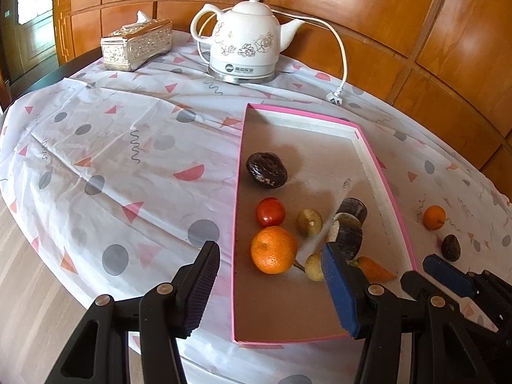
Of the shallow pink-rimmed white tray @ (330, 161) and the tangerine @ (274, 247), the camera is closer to the tangerine.
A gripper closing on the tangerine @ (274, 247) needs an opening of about 0.038 meters.
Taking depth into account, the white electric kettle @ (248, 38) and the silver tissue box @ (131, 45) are 0.273 meters apart.
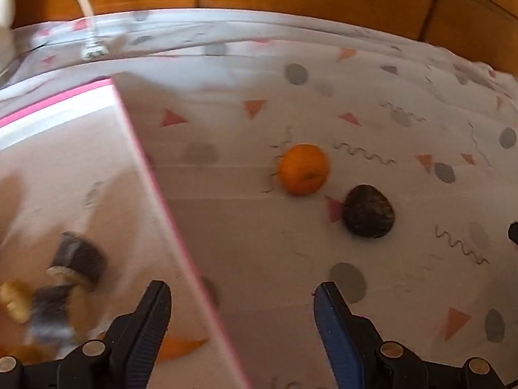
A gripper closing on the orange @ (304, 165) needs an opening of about 0.039 meters.
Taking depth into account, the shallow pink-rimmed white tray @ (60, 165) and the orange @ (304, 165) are 0.199 meters apart.
